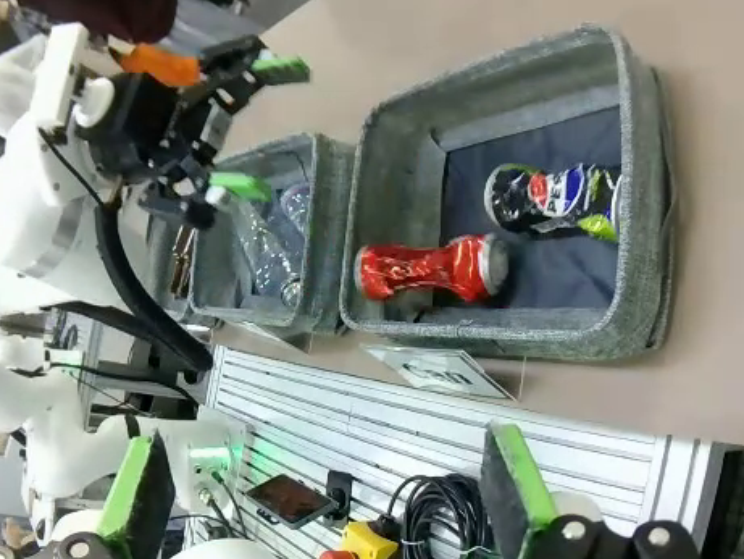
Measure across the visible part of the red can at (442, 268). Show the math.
Real size ≈ 13.6 cm
Edges: (355, 268), (507, 268)
Apparent size = 507 − 355 = 152 px
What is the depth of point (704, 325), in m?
0.334
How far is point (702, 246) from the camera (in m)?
0.343
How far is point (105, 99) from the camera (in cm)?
40.3
